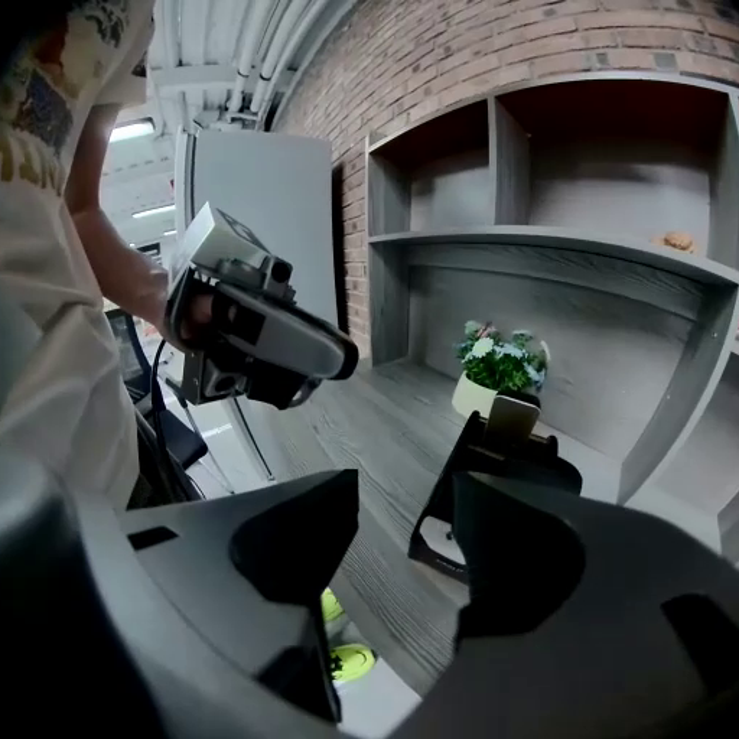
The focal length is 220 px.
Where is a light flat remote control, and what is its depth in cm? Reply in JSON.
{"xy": [513, 419], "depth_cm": 18.0}
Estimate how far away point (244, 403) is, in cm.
77.6
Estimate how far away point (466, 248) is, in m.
0.407
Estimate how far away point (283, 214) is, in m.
0.626
